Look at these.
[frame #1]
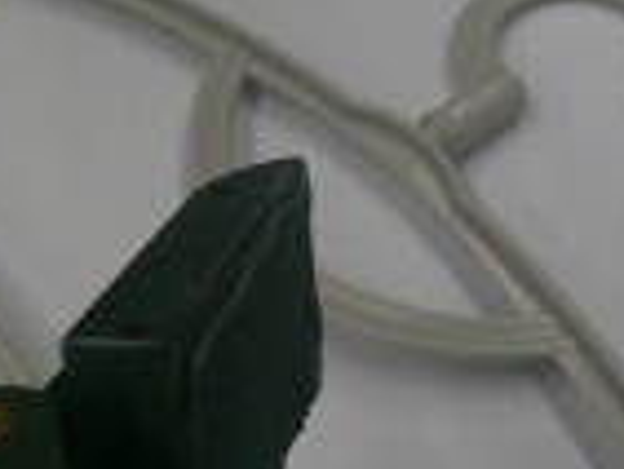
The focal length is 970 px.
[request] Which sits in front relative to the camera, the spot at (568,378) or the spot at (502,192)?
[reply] the spot at (568,378)
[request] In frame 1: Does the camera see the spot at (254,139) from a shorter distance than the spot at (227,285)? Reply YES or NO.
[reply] NO
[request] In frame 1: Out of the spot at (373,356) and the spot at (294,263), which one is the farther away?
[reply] the spot at (373,356)
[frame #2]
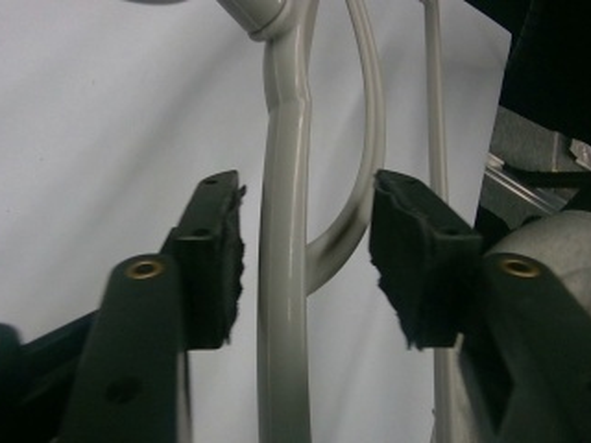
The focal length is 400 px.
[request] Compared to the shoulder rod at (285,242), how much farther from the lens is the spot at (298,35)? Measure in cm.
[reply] approx. 2.1 cm
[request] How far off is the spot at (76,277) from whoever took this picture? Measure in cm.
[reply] approx. 19.2 cm
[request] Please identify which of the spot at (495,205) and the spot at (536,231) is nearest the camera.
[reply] the spot at (536,231)
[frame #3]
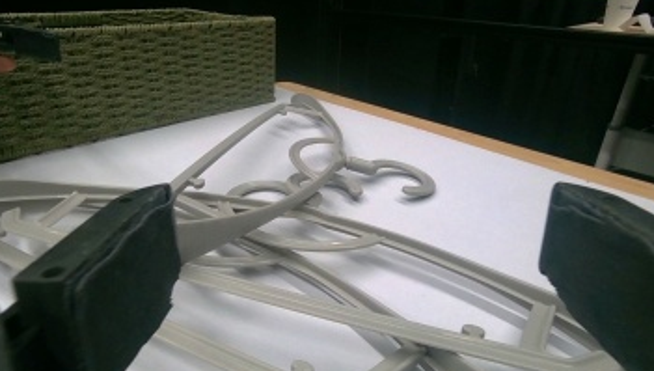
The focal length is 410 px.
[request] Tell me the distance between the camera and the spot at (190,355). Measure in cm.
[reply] approx. 20.0 cm
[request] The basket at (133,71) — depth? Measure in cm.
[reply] approx. 45.1 cm
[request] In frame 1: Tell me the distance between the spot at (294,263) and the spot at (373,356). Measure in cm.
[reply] approx. 11.9 cm
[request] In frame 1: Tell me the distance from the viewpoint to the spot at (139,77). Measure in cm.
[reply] approx. 26.5 cm
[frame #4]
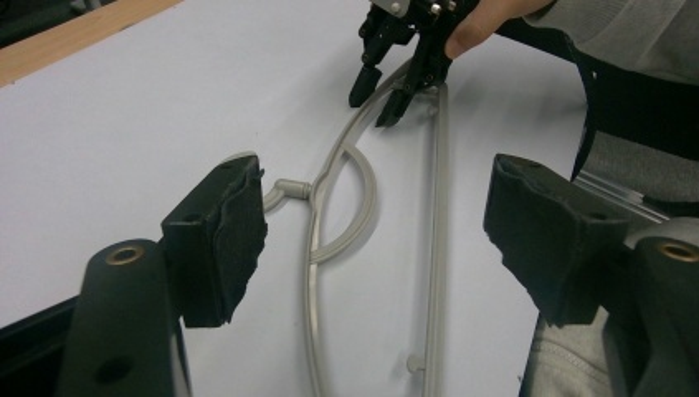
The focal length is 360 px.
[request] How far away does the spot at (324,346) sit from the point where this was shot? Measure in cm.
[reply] approx. 22.6 cm
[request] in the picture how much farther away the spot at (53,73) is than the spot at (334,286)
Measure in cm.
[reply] approx. 10.7 cm
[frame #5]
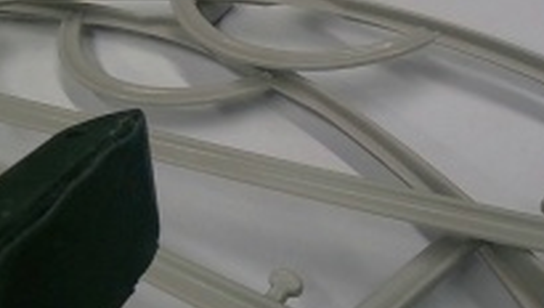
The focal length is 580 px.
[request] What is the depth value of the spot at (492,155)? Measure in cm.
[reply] approx. 19.9 cm
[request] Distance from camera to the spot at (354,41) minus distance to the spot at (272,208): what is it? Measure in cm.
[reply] approx. 4.5 cm
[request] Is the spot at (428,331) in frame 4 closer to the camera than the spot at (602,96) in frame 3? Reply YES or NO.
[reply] YES
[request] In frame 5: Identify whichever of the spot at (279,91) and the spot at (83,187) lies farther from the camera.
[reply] the spot at (279,91)
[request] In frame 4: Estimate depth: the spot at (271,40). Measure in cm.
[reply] approx. 42.8 cm
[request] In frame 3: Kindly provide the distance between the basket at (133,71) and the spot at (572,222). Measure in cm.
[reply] approx. 47.7 cm
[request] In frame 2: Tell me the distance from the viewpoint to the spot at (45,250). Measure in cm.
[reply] approx. 19.3 cm
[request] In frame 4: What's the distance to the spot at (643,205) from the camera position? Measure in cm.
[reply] approx. 123.3 cm
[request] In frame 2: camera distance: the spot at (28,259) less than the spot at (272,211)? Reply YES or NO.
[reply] NO
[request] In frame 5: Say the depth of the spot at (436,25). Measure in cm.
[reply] approx. 22.0 cm
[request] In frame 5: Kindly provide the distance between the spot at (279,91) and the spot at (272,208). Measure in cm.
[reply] approx. 5.0 cm
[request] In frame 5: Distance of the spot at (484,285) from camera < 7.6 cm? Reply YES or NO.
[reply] NO
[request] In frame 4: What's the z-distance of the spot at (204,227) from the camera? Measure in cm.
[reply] approx. 7.3 cm
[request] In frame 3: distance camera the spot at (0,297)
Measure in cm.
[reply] approx. 23.0 cm
